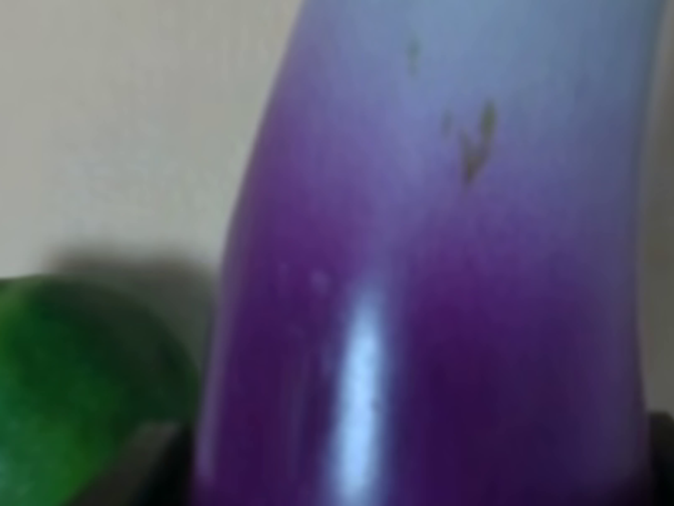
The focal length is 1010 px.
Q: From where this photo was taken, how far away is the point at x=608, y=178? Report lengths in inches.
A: Somewhere near 4 in.
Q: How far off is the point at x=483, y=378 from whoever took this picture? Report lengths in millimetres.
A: 85 mm.
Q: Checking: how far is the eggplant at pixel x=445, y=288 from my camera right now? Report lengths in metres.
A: 0.08 m from the camera.
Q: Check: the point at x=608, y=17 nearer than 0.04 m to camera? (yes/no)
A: no
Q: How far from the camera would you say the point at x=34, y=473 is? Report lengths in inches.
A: Approximately 7 in.
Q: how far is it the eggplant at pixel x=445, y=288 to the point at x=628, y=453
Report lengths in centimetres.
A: Roughly 3 cm in a straight line.
